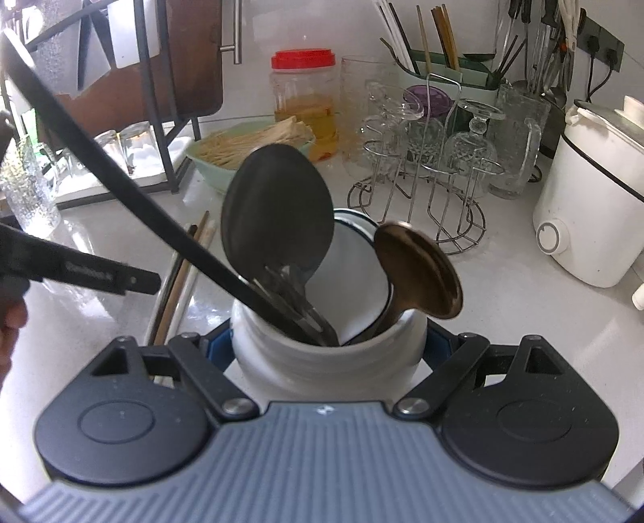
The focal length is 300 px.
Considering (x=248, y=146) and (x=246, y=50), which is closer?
(x=248, y=146)

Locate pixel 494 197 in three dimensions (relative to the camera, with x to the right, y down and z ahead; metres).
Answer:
(0.243, -0.072, 0.376)

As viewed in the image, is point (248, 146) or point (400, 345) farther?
point (248, 146)

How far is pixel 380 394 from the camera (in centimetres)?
8.9

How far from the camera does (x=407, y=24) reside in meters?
0.36

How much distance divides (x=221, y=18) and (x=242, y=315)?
1.432 feet

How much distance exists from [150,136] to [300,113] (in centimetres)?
23.2

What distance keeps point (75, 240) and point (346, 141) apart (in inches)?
16.71

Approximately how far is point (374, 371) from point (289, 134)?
0.27 metres

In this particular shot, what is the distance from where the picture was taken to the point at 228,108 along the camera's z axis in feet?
1.48

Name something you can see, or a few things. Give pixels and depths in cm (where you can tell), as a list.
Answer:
- chopsticks (180,277): 25.8 cm
- white ceramic utensil jar (323,361): 8.3 cm
- brown wooden spoon (418,270)
- black spoon (278,209): 8.8 cm
- white cooker (592,201)
- red-lidded jar (304,101): 37.9 cm

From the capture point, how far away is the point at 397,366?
9.0 cm

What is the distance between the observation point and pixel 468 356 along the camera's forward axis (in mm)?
74

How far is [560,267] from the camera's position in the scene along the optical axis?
27.2 centimetres

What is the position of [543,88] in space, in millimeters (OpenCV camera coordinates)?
(379, -278, 358)

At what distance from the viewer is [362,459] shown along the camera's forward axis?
40mm

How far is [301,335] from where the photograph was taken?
3.47 inches

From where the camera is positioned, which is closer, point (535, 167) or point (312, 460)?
point (312, 460)
